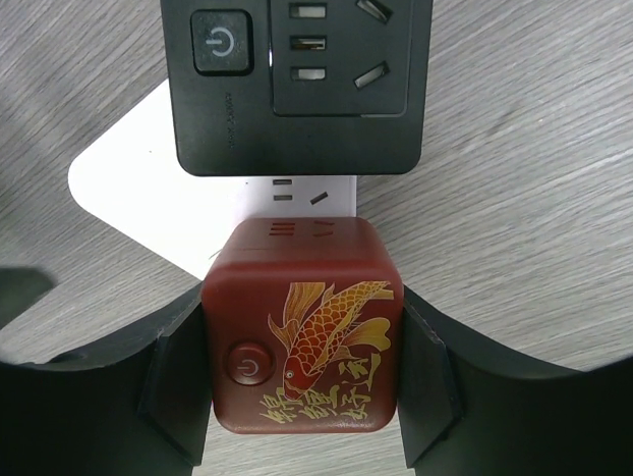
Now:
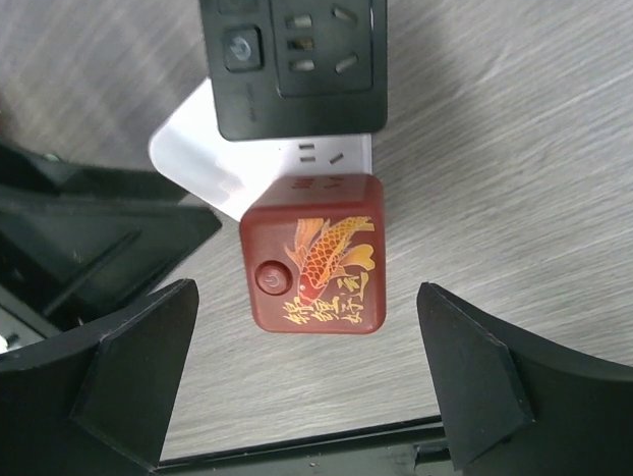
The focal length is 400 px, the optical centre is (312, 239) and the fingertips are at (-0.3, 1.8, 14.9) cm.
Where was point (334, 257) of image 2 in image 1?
[337, 334]
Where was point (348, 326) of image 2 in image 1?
[348, 424]
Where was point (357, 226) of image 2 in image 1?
[372, 294]
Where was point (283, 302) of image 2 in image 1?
[261, 394]
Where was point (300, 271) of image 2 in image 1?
[288, 353]
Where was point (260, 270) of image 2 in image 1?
[229, 353]
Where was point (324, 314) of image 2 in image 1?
[316, 409]
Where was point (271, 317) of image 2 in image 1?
[242, 415]
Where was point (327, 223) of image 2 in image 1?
[330, 289]
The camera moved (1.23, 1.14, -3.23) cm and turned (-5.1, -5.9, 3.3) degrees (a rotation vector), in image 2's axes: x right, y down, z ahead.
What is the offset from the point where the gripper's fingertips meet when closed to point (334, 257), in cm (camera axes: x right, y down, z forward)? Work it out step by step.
Same point in image 1: (337, 334)
Lens distortion: small
Without the rotation = (337, 334) rotated by (5.1, 5.9, -3.3) degrees = (382, 295)
Disparity in x = 382 − 334 = 48 px
Pixels from centre = 382 − 312 = 70 px
Depth = (focal length × move right − pixels from centre × move ahead) / disparity = (400 × 1.23 − 70 × (-3.23)) / 48 = (492 − (-226.1)) / 48 = 718.1 / 48 = 15.0 cm
Right of the camera = (x − centre x) × depth / focal length = (334 − 312) × 15.0 / 400 = 0.8 cm
Down from the camera = (y − centre y) × depth / focal length = (257 − 239) × 15.0 / 400 = 0.7 cm
From the fingertips = (right, down, depth) − fingertips = (0.8, 0.7, 15.0) − (-0.3, 1.8, 14.9) = (1.1, -1.1, 0.1) cm
Is that point where the fingertips would close? maybe
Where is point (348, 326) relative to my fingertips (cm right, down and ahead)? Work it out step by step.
Same point in image 1: (348, 424)
Lens distortion: small
Without the rotation = (348, 424) rotated by (5.1, 5.9, -3.3) degrees = (397, 381)
Disparity in y = 381 − 326 = 55 px
Pixels from centre = 381 − 239 = 142 px
Depth = (focal length × move down − pixels from centre × move ahead) / disparity = (400 × 1.14 − 142 × (-3.23)) / 55 = (456 − (-458.66)) / 55 = 914.66 / 55 = 16.6 cm
Right of the camera = (x − centre x) × depth / focal length = (348 − 312) × 16.6 / 400 = 1.5 cm
Down from the camera = (y − centre y) × depth / focal length = (326 − 239) × 16.6 / 400 = 3.6 cm
From the fingertips = (right, down, depth) − fingertips = (1.5, 3.6, 16.6) − (-0.3, 1.8, 14.9) = (1.8, 1.8, 1.7) cm
Is that point where the fingertips would close? no
